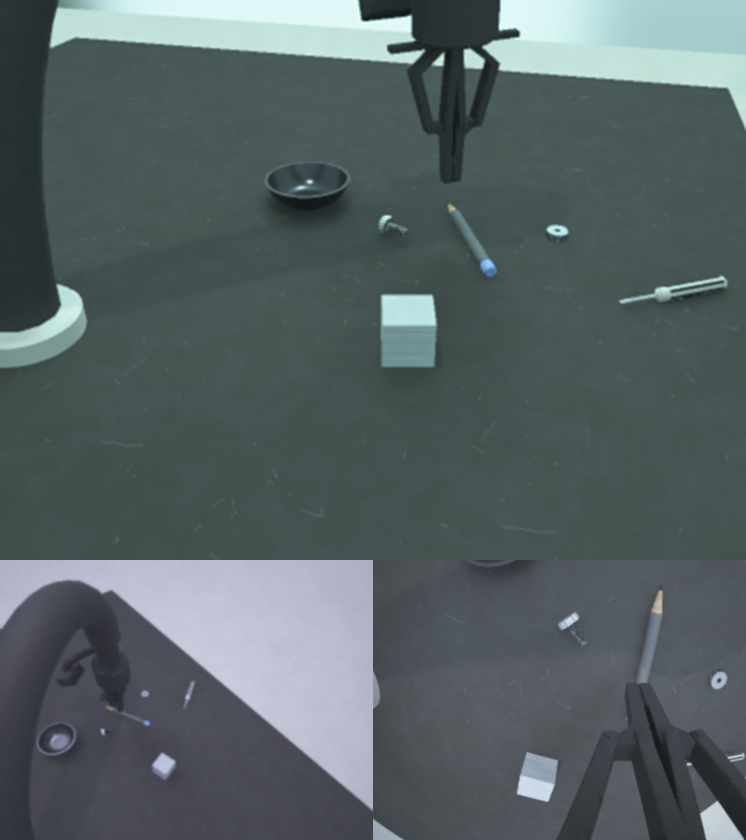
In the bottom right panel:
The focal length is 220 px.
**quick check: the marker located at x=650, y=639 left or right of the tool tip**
Easy: right.

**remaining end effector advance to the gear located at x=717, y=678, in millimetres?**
63 millimetres more.

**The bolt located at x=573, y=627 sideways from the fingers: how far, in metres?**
Looks like 0.047 metres to the left.

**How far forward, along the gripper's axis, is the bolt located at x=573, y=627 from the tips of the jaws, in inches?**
2.1 inches in the pointing direction.

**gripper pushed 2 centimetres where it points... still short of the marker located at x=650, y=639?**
yes

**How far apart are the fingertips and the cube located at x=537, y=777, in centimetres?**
About 16.0 centimetres from the cube located at x=537, y=777.

